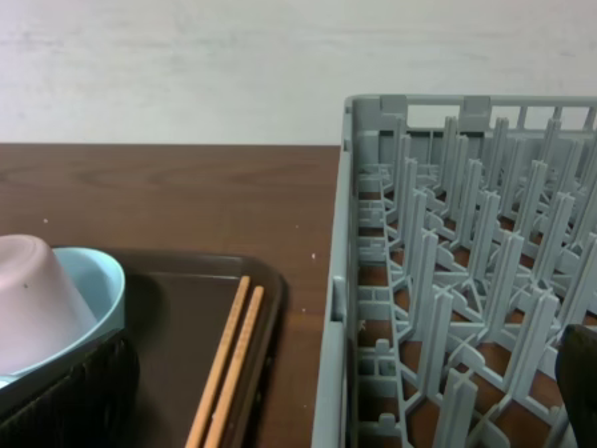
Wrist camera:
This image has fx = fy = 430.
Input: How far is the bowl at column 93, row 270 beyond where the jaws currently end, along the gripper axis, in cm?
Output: 19.5 cm.
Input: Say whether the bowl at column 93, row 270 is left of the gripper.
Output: Yep.
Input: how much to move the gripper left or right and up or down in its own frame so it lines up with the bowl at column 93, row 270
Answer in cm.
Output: Left: 18.0 cm / down: 10.2 cm.
